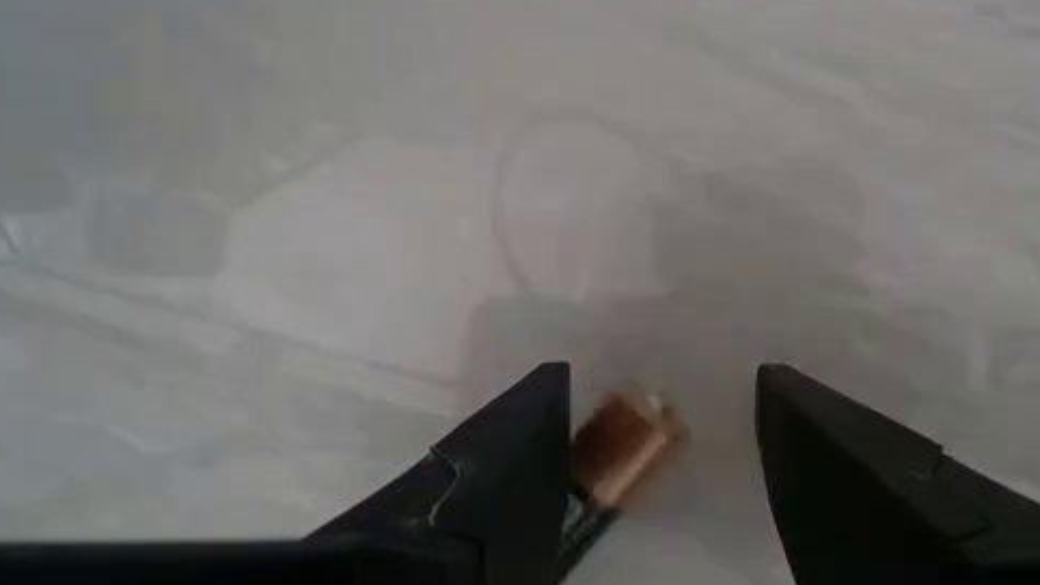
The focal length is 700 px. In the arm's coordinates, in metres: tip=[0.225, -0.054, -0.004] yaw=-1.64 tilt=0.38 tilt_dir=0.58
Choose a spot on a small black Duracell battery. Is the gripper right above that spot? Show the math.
Small black Duracell battery: at (628, 437)
Where the gripper would land: (674, 373)
Error right in the image: about -0.006 m
Error up in the image: about -0.009 m
Image right, in the arm's axes = (cos(yaw), sin(yaw)) = (cos(-1.64), sin(-1.64)) = (-0.069, -0.998)
Image up, in the arm's axes = (-sin(yaw), cos(yaw)) = (0.998, -0.069)
Move = error right * image right + error up * image up = -0.006 * (-0.069, -0.998) + (-0.009) * (0.998, -0.069) = (-0.009, 0.007) m
New position = tip + move = (0.225, -0.054) + (-0.009, 0.007) = (0.216, -0.047) m
Distance to move = sqrt((-0.009)^2 + 0.007^2) = 0.011 m
Lined up (within 0.02 m)? 0.011 < 0.02, so yes
